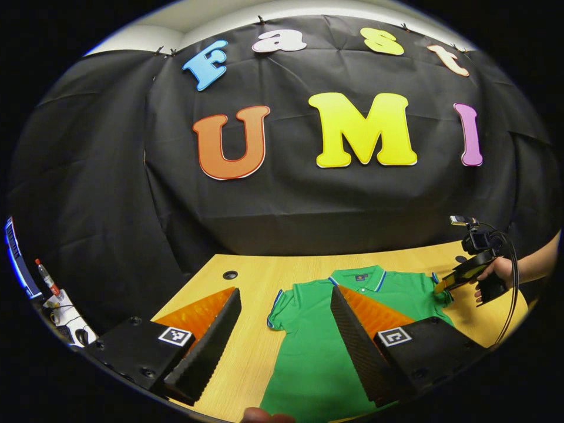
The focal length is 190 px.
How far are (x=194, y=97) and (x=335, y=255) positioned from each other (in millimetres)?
907

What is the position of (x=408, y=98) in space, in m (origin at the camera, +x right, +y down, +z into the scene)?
(0.430, -0.450, 0.425)

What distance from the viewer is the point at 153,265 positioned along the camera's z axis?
634 millimetres

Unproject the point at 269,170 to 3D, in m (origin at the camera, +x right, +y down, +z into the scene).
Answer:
(-0.041, -0.157, 0.611)

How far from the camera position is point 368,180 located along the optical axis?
0.545 metres

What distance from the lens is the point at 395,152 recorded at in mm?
497

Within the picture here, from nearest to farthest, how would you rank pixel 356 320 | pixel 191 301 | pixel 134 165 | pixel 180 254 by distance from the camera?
pixel 356 320, pixel 191 301, pixel 134 165, pixel 180 254

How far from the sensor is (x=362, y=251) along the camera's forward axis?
2.052 feet

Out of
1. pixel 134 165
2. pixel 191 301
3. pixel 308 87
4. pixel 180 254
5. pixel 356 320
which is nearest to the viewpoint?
pixel 356 320

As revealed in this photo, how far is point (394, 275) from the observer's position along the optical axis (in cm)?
45.5

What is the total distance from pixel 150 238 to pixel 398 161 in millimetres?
982

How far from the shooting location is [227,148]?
62.0 cm

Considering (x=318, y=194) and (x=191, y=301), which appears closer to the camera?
(x=191, y=301)

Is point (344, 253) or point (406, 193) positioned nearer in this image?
point (406, 193)

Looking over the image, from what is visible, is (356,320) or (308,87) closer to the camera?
(356,320)

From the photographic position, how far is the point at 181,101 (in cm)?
58.4

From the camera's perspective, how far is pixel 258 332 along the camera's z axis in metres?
0.335

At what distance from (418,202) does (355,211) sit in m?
0.237

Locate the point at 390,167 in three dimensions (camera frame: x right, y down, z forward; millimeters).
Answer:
(348, -163, 520)

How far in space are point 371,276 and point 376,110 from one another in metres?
0.598

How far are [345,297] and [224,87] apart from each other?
80.3 cm

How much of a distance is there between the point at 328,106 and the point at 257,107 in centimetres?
24.1

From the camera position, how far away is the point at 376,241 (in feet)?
1.975
